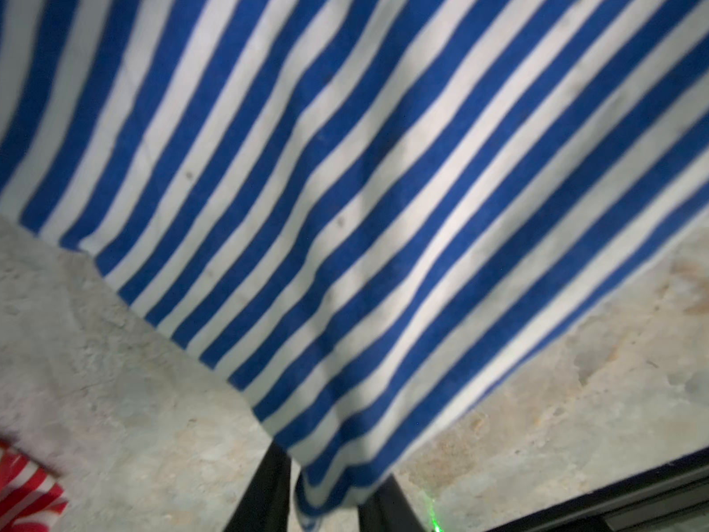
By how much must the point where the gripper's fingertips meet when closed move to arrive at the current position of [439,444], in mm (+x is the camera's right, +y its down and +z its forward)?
(48, 22, 45)

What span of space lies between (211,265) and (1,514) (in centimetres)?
13.6

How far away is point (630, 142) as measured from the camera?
71 mm

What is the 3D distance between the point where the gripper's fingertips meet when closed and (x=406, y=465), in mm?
70

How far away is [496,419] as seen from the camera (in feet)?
0.433

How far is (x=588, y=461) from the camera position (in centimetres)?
15.6

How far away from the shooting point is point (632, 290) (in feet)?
0.349

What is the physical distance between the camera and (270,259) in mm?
74

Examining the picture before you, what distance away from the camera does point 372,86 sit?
6.2cm

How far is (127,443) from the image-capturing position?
0.373 feet

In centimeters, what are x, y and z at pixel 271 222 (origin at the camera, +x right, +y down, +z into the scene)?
(-2.1, -1.0, 7.2)

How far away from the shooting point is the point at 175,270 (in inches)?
2.92

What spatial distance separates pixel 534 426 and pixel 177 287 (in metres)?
0.152

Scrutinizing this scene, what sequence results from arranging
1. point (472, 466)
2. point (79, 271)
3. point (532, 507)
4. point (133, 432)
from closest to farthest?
1. point (79, 271)
2. point (133, 432)
3. point (472, 466)
4. point (532, 507)

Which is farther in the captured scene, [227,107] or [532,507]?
[532,507]

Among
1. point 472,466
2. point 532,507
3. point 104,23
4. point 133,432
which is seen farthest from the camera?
point 532,507

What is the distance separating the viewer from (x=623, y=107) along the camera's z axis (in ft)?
0.227

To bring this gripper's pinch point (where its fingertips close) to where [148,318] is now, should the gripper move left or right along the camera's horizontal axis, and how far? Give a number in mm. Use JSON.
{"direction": "left", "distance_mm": 48}

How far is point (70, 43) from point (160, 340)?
0.246ft

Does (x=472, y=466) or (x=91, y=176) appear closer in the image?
(x=91, y=176)

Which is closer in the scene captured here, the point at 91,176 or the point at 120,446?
the point at 91,176

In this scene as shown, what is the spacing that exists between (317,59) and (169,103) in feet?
0.106

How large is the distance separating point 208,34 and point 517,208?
0.072 meters

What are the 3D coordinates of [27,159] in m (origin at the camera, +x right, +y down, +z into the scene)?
(-0.075, -0.023, 0.061)

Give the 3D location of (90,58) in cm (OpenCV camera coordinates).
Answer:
(-5.3, -3.9, 5.5)

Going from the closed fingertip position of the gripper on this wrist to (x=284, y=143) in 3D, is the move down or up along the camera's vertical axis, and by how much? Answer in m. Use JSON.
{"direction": "up", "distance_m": 0.078}

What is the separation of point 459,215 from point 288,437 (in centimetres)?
6.6
